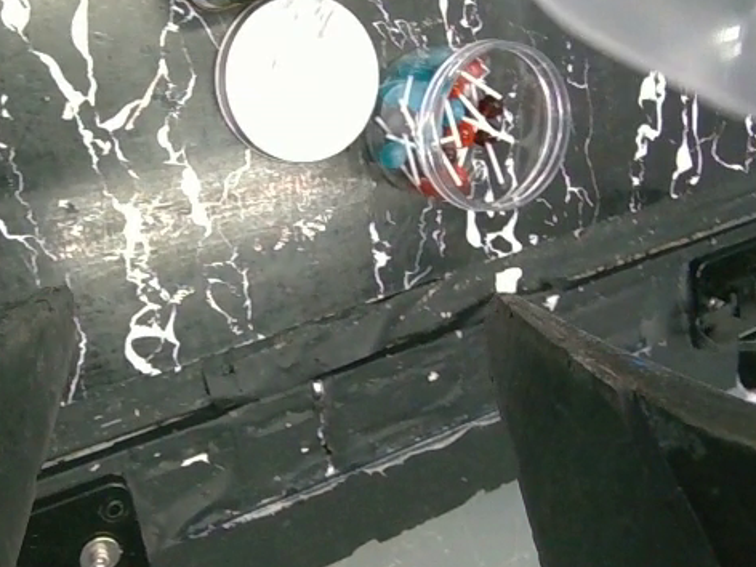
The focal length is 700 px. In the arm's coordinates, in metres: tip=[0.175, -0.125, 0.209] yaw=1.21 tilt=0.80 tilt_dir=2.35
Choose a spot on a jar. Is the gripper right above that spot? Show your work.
Jar: pixel (471, 120)
Going straight down, the gripper lands at: (115, 196)
Offset right in the picture ≈ 0.188 m
Offset up in the picture ≈ 0.035 m
Picture right, in the arm's axes = (cos(yaw), sin(yaw)) = (cos(1.21), sin(1.21)) = (0.353, 0.936)
Picture up, in the arm's axes = (-sin(yaw), cos(yaw)) = (-0.936, 0.353)
Move = offset right * picture right + offset up * picture up = 0.188 * (0.353, 0.936) + 0.035 * (-0.936, 0.353) = (0.034, 0.188) m
Target = tip + move = (0.175, -0.125) + (0.034, 0.188) = (0.209, 0.063) m
Length of the move = sqrt(0.034^2 + 0.188^2) = 0.191 m
Lined up (within 0.02 m)? 0.191 >= 0.02, so no
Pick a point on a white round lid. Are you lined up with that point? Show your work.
White round lid: pixel (297, 71)
Going straight down, the gripper lands at: (115, 196)
Offset right in the picture ≈ 0.088 m
Offset up in the picture ≈ 0.059 m
Picture right, in the arm's axes = (cos(yaw), sin(yaw)) = (cos(1.21), sin(1.21)) = (0.353, 0.936)
Picture up, in the arm's axes = (-sin(yaw), cos(yaw)) = (-0.936, 0.353)
Move = offset right * picture right + offset up * picture up = 0.088 * (0.353, 0.936) + 0.059 * (-0.936, 0.353) = (-0.024, 0.103) m
Target = tip + move = (0.175, -0.125) + (-0.024, 0.103) = (0.151, -0.022) m
Length of the move = sqrt((-0.024)^2 + 0.103^2) = 0.106 m
Lined up (within 0.02 m)? 0.106 >= 0.02, so no
